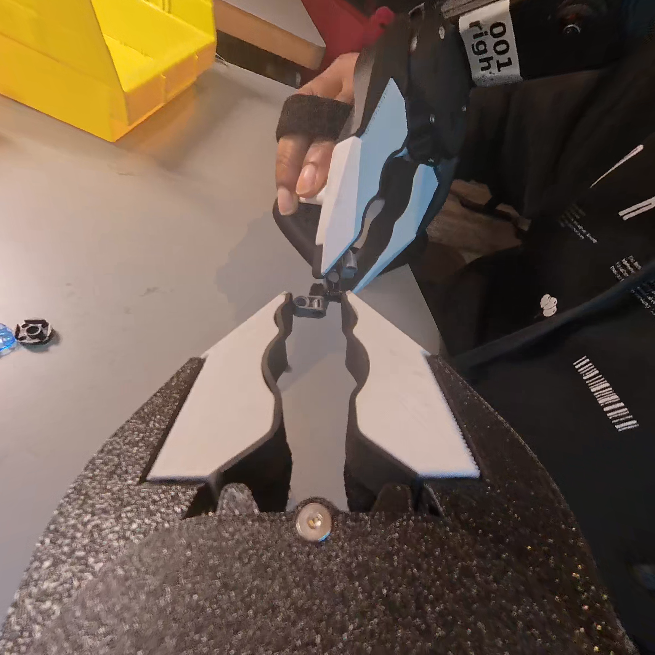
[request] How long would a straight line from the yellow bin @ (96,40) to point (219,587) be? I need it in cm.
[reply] about 31.6cm
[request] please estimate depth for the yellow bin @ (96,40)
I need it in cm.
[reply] about 20.6cm
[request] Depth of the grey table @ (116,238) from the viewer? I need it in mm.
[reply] about 220mm
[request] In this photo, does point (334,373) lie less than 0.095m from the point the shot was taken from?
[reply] no
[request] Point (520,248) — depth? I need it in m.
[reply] about 0.274m
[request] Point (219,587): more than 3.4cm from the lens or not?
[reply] yes
